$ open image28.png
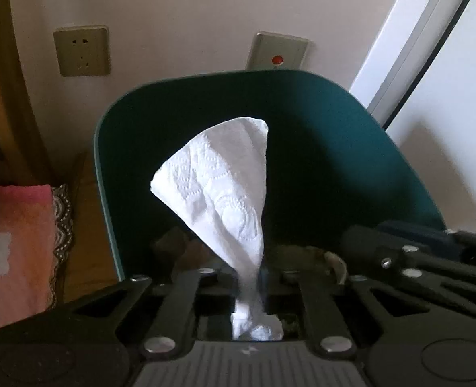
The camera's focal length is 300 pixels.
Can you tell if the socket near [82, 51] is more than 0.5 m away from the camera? No
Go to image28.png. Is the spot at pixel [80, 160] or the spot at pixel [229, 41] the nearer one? The spot at pixel [229, 41]
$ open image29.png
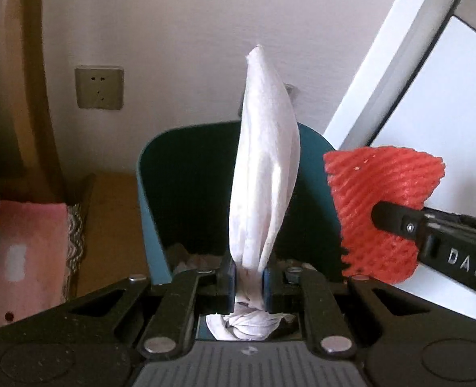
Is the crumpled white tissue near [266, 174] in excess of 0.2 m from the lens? No
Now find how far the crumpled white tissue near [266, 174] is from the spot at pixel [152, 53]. 0.365 m
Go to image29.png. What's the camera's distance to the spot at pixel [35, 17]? 0.238 m
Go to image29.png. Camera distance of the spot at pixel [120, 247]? 0.482 m
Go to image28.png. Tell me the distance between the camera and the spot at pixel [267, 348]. 0.063 m
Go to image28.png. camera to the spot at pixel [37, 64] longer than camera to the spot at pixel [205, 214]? Yes
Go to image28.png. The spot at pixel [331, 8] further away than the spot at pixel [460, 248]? Yes
